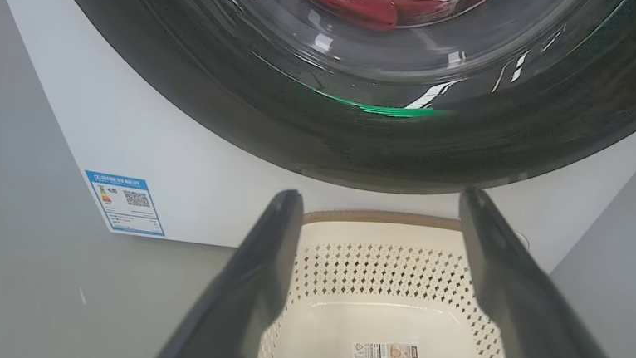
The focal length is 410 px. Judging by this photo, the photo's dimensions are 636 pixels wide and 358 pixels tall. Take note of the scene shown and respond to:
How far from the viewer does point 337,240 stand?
0.48 meters

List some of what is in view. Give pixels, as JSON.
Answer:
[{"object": "washing machine door", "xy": [596, 94]}]

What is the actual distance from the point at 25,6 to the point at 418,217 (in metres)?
0.41

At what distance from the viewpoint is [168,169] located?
1.484ft

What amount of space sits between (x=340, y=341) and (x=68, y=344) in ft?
0.93

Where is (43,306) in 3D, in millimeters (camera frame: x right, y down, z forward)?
(-289, 136, 474)

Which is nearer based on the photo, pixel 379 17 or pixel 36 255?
pixel 379 17

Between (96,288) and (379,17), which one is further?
(96,288)

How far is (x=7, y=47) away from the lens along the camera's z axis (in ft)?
2.34

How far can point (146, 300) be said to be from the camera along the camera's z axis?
0.49m

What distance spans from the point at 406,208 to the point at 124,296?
1.089 ft

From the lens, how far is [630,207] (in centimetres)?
70.9

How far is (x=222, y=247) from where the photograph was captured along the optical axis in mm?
545

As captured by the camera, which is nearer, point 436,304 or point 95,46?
point 95,46

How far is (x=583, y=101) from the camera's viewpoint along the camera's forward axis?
0.29 m

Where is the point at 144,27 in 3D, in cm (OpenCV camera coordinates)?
(-11.6, -10.3, 28.8)

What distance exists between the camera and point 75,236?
53.1 cm

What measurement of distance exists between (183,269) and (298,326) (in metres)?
0.15
